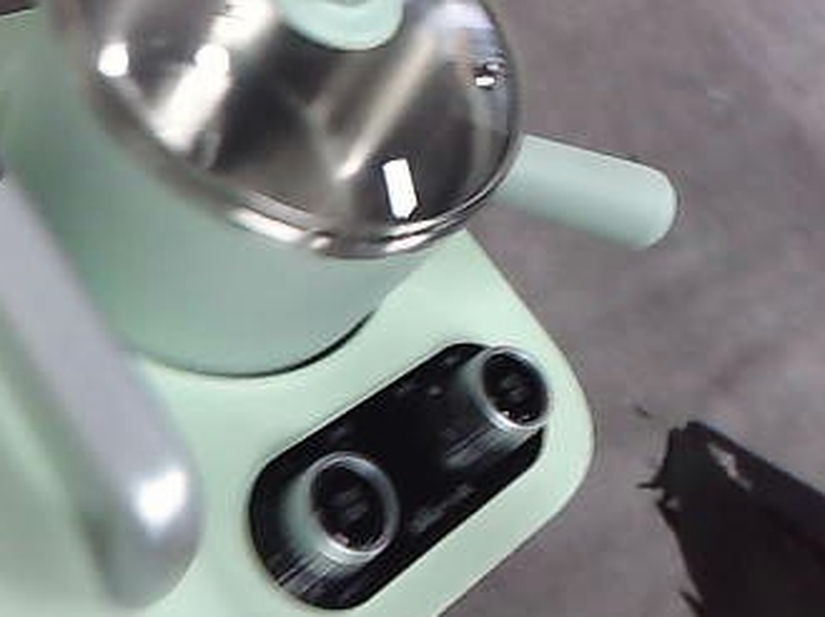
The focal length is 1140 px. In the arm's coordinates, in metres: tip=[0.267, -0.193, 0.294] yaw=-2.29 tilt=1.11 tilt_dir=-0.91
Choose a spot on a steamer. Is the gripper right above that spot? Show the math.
Steamer: at (191, 254)
Going straight down, the gripper lands: below the image
Gap right in the image ≈ 0.023 m
Gap up in the image ≈ 0.139 m
Image right, in the arm's axes = (cos(yaw), sin(yaw)) = (cos(-2.29), sin(-2.29)) = (-0.659, -0.752)
Image up, in the arm's axes = (-sin(yaw), cos(yaw)) = (0.752, -0.659)
Move = gap right × image right + gap up × image up = 0.023 × (-0.659, -0.752) + 0.139 × (0.752, -0.659) = (0.089, -0.109) m
Target = tip + move = (0.267, -0.193) + (0.089, -0.109) = (0.356, -0.302) m
Length of the move = √(0.089² + (-0.109)²) = 0.141 m
Lined up (within 0.02 m)? 0.141 ≥ 0.02, so no
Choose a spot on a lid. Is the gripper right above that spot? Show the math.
Lid: at (277, 38)
Going straight down, the gripper lands: below the image
Gap right in the image ≈ 0.035 m
Gap up in the image ≈ 0.194 m
Image right, in the arm's axes = (cos(yaw), sin(yaw)) = (cos(-2.29), sin(-2.29)) = (-0.659, -0.752)
Image up, in the arm's axes = (-sin(yaw), cos(yaw)) = (0.752, -0.659)
Move = gap right × image right + gap up × image up = 0.035 × (-0.659, -0.752) + 0.194 × (0.752, -0.659) = (0.123, -0.154) m
Target = tip + move = (0.267, -0.193) + (0.123, -0.154) = (0.390, -0.347) m
Length of the move = √(0.123² + (-0.154)²) = 0.197 m
Lined up (within 0.02 m)? 0.197 ≥ 0.02, so no
